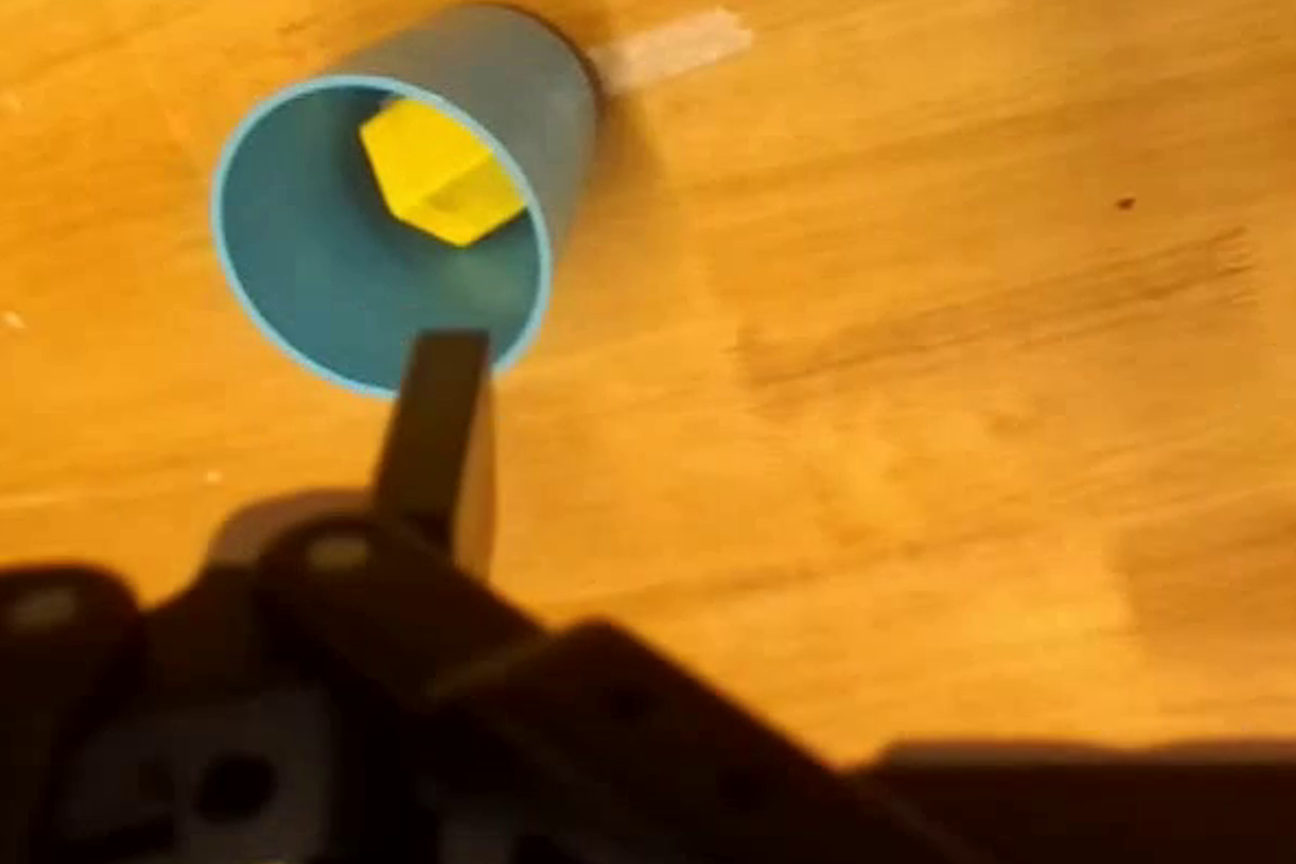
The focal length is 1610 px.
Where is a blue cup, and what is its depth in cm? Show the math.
Location: (340, 246)
Edge pixels: (237, 296), (597, 136)
Size in the image = √((597 − 237)² + (296 − 136)²) = 394 px
Physical size ≈ 9.5 cm
Depth = focal length × physical size ÷ size in the image = 1610 × 9.5 ÷ 394 = 38.8 cm
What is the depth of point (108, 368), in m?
0.50
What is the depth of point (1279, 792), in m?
0.09
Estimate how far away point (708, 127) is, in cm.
41.2
